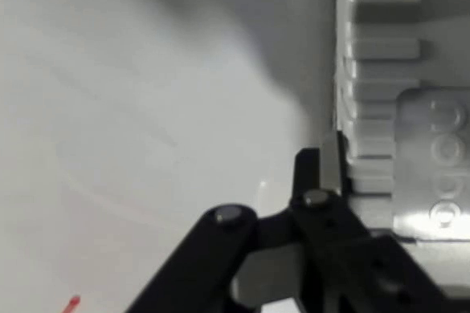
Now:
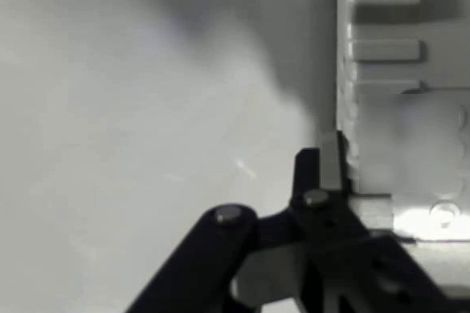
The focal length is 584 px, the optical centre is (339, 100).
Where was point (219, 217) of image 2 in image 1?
on the gripper
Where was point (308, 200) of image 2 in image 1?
on the gripper
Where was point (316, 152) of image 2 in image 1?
on the gripper
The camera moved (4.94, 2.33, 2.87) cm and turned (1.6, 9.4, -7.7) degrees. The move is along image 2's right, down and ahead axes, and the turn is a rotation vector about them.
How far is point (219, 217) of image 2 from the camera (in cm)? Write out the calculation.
In image 1: it moves with the camera, so can't triangulate
Depth ≈ 11.4 cm
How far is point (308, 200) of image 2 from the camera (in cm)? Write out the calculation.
In image 1: it moves with the camera, so can't triangulate
Depth ≈ 12.4 cm
